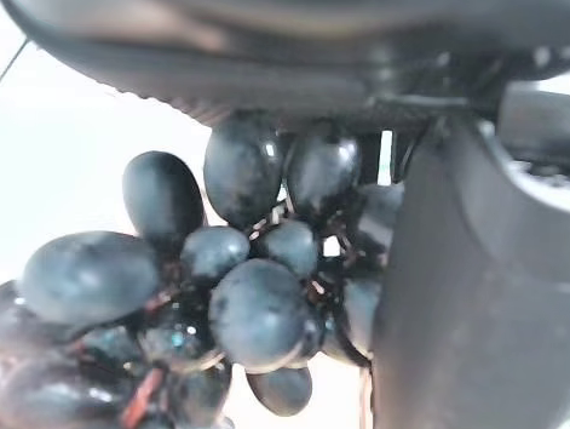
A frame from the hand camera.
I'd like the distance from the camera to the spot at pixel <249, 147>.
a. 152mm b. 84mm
b
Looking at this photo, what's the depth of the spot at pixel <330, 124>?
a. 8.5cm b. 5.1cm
a
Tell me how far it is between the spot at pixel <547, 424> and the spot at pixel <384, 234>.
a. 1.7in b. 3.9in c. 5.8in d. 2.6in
a
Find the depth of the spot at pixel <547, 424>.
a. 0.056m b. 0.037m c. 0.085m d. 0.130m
a
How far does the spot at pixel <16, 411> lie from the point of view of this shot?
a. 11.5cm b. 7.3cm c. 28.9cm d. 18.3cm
b
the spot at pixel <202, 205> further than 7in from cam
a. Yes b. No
b
